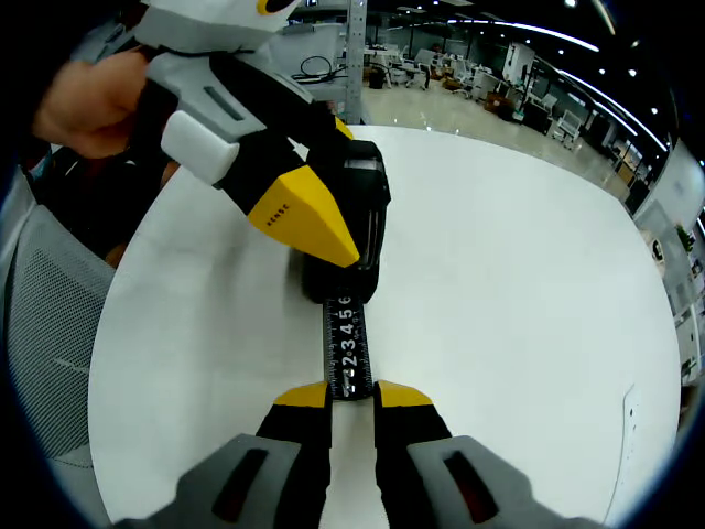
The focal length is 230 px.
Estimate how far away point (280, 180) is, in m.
0.072
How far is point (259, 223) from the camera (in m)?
0.086
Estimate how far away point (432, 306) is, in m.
0.158
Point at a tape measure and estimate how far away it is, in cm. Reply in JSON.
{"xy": [346, 355], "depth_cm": 12.1}
